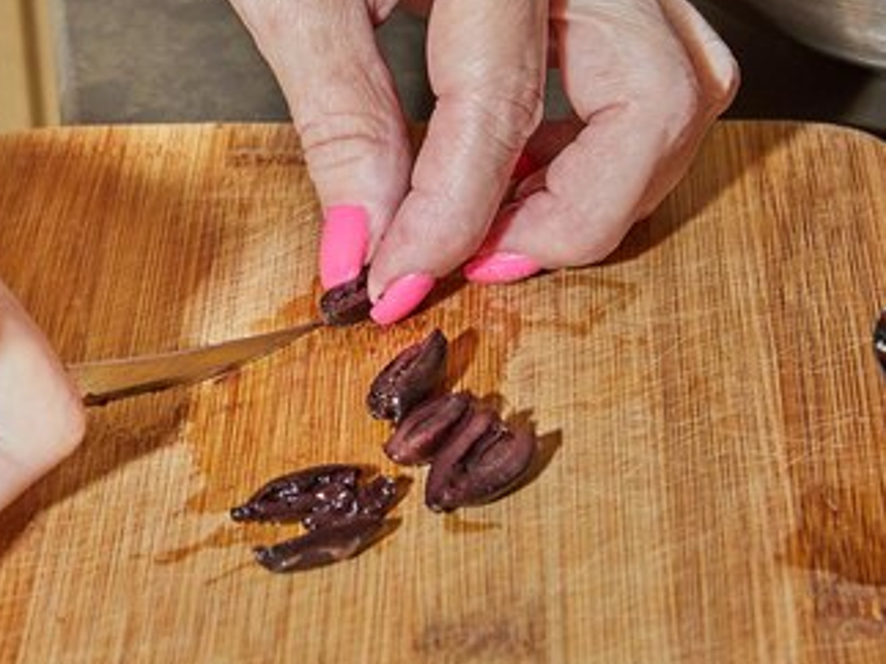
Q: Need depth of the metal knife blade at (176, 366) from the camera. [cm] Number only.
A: 63.9
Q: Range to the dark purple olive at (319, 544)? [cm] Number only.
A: 58.8
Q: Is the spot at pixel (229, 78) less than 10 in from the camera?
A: Nope
